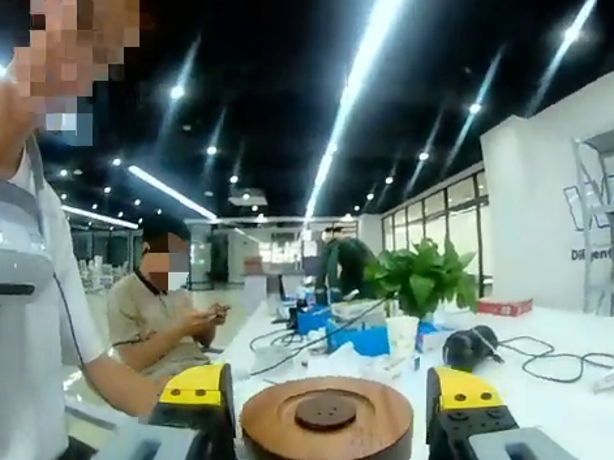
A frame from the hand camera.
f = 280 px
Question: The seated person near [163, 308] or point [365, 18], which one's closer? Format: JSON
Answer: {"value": "seated person near [163, 308]"}

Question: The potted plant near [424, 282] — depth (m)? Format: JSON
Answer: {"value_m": 0.68}

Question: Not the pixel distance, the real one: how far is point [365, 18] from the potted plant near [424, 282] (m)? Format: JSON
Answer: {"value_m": 2.11}

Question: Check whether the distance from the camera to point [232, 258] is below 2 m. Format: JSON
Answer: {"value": false}

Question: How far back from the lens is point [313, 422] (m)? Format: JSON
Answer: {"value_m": 0.09}

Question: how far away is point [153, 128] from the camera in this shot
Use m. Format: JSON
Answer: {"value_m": 3.11}

